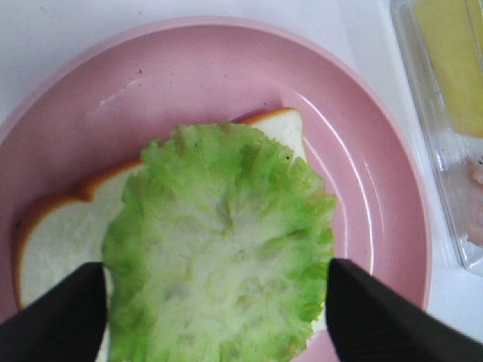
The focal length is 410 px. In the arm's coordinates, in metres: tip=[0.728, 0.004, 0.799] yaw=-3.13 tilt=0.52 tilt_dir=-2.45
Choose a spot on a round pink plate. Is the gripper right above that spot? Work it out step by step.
Round pink plate: at (161, 75)
Where the gripper would land: (171, 260)
Offset right in the image ~ 0.002 m
Offset up in the image ~ 0.074 m
Image right, in the arm's axes = (cos(yaw), sin(yaw)) = (cos(-3.13), sin(-3.13)) = (-1.000, -0.012)
Image up, in the arm's axes = (-sin(yaw), cos(yaw)) = (0.012, -1.000)
Move = offset right * image right + offset up * image up = 0.002 * (-1.000, -0.012) + 0.074 * (0.012, -1.000) = (-0.001, -0.074) m
Goal = tip + move = (0.728, 0.004) + (-0.001, -0.074) = (0.727, -0.070) m
Distance to move = sqrt((-0.001)**2 + (-0.074)**2) = 0.074 m
Lined up (within 0.02 m)? 0.074 >= 0.02, so no
